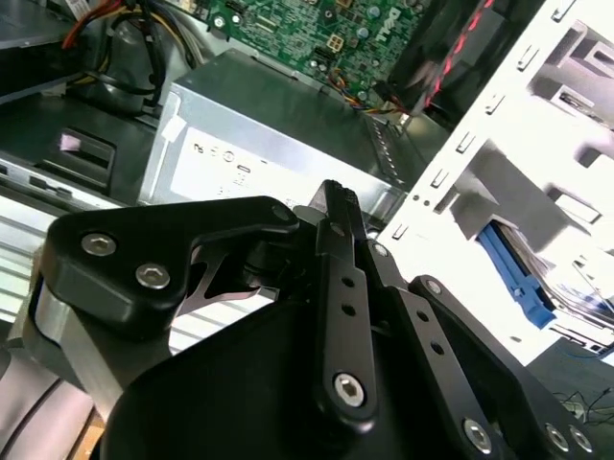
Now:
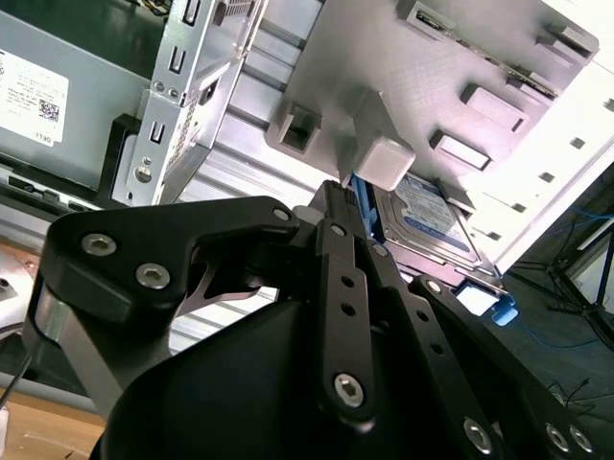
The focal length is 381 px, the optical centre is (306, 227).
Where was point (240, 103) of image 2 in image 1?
hidden
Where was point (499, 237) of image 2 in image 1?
[592, 278]
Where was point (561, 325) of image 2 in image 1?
hidden
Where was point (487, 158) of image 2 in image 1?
[598, 213]
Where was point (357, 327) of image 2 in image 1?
on the gripper
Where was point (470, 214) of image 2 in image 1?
[582, 264]
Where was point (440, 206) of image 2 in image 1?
hidden
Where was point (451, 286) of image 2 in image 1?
[603, 345]
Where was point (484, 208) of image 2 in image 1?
[583, 254]
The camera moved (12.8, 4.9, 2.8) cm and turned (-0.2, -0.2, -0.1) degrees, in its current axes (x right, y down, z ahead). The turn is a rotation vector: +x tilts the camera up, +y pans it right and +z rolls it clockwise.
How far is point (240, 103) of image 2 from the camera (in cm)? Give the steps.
In image 1: hidden, so can't triangulate
Depth ~ 35.1 cm
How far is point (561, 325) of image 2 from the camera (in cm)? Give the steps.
In image 1: hidden, so can't triangulate
Depth ~ 157.0 cm
